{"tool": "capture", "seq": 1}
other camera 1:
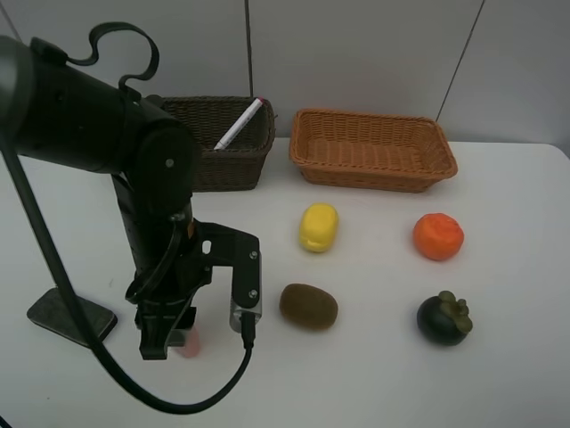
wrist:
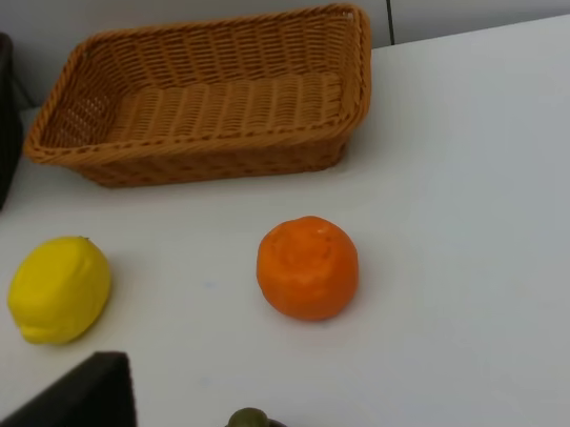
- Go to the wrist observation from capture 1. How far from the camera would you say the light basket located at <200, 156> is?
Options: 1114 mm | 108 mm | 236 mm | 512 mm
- 512 mm
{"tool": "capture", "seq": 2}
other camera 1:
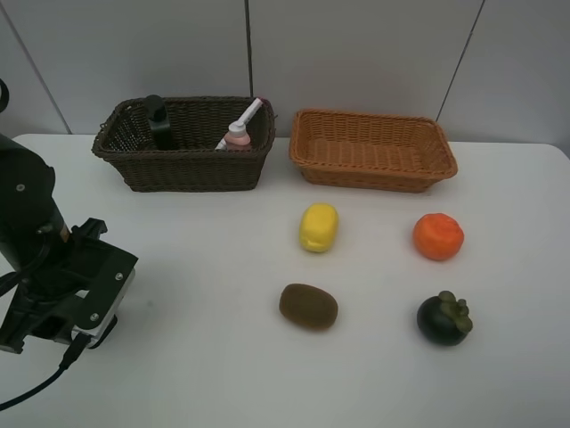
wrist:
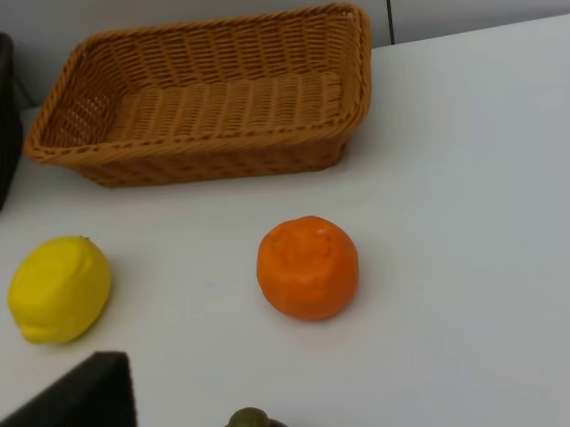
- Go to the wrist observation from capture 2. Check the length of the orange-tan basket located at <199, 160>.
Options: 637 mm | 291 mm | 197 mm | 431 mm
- 291 mm
